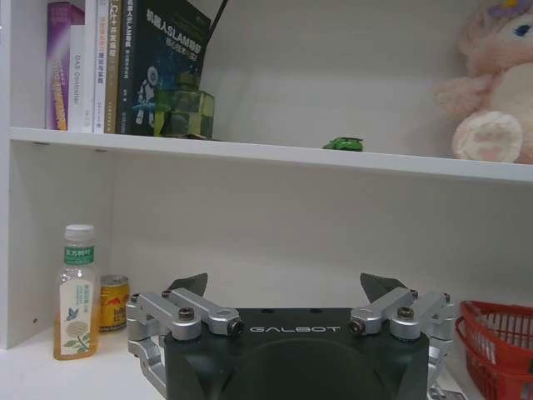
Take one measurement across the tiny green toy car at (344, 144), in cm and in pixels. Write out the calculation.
Actual span ≈ 5.0 cm
Opposite edges: (327, 144), (362, 144)
Apparent span = 362 − 327 = 35 px
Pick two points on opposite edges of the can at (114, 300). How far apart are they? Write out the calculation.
Actual span ≈ 9.8 cm
Opposite edges: (114, 331), (115, 275)
Apparent span = √((115 − 114)² + (331 − 275)²) = 56 px
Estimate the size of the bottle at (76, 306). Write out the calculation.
Actual span ≈ 20.3 cm
Opposite edges: (75, 358), (79, 225)
Apparent span = √((79 − 75)² + (358 − 225)²) = 133 px
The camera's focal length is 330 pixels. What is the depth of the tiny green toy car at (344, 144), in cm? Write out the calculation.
Distance from the camera = focal length × actual span ÷ apparent span = 330 × 5.0 ÷ 35 = 47.1 cm
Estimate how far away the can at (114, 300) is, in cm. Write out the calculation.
Distance from the camera = focal length × actual span ÷ apparent span = 330 × 9.8 ÷ 56 = 57.8 cm
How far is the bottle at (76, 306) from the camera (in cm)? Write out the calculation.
Distance from the camera = focal length × actual span ÷ apparent span = 330 × 20.3 ÷ 133 = 50.4 cm
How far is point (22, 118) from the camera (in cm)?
48.9
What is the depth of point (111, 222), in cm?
71.5
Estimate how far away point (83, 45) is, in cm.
50.2
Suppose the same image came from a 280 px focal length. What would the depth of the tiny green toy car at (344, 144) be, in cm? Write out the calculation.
Distance from the camera = focal length × actual span ÷ apparent span = 280 × 5.0 ÷ 35 = 40.0 cm
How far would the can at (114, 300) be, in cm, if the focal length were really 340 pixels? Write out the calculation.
Distance from the camera = focal length × actual span ÷ apparent span = 340 × 9.8 ÷ 56 = 59.5 cm
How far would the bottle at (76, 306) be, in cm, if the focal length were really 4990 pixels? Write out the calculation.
Distance from the camera = focal length × actual span ÷ apparent span = 4990 × 20.3 ÷ 133 = 761.6 cm
